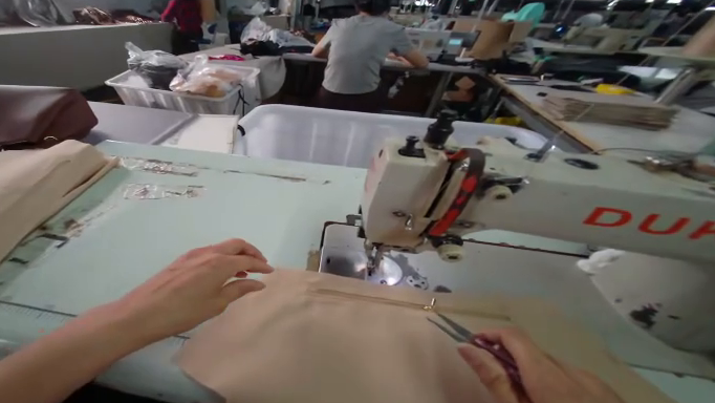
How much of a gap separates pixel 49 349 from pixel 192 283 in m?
0.098

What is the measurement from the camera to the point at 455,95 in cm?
368.5

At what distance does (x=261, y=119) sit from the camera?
3.753ft

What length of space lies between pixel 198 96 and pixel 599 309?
4.708 ft

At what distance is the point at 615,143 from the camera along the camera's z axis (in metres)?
1.170

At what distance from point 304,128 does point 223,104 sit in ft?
1.431

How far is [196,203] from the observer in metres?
0.468

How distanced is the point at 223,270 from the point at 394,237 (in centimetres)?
17.0

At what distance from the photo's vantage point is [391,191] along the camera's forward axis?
0.286 m

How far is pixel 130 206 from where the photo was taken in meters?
0.425

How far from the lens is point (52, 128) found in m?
0.539

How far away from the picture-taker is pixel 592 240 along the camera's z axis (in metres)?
0.317

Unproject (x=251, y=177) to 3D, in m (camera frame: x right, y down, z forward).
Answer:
(-0.191, -0.058, 0.563)

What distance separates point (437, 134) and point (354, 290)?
9.33 inches

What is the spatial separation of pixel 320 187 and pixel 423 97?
2.171 meters

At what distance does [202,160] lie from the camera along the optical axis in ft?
1.925

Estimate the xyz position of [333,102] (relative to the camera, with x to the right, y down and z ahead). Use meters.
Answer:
(-0.134, -0.738, 1.810)

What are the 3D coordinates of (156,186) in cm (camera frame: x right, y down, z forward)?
(-33.3, -3.1, 48.0)
